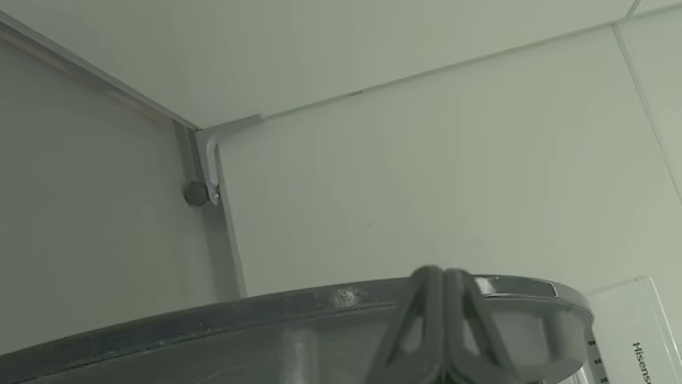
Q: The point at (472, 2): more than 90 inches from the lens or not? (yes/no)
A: No.
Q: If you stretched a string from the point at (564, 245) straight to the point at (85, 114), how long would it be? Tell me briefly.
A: Close to 39.3 inches.
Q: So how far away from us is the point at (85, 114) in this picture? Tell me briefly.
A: Looks like 45.8 inches.
